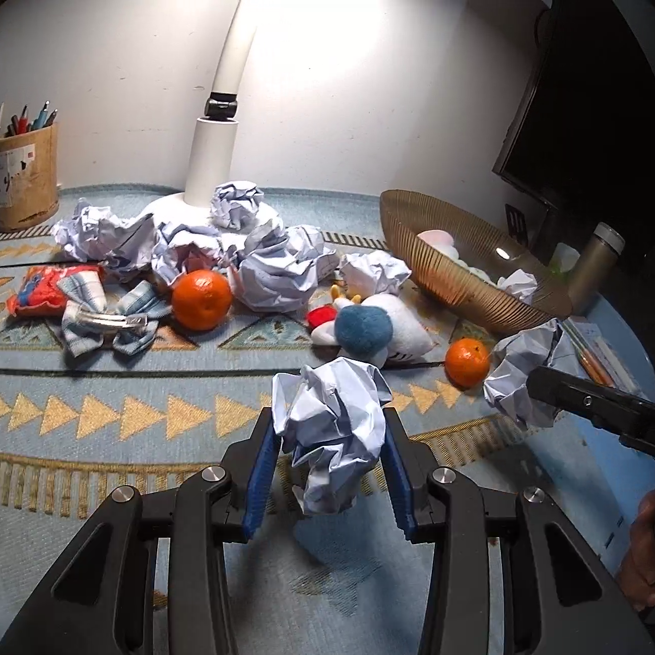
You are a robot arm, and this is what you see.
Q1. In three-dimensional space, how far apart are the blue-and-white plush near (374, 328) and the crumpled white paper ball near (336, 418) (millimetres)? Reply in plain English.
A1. The distance is about 102mm.

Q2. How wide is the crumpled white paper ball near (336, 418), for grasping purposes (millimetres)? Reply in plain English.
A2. 37mm, roughly.

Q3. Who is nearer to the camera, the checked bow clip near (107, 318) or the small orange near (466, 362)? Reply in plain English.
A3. Closer: the checked bow clip

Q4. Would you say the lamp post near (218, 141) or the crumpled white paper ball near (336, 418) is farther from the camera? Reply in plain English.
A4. I'd go with the lamp post.

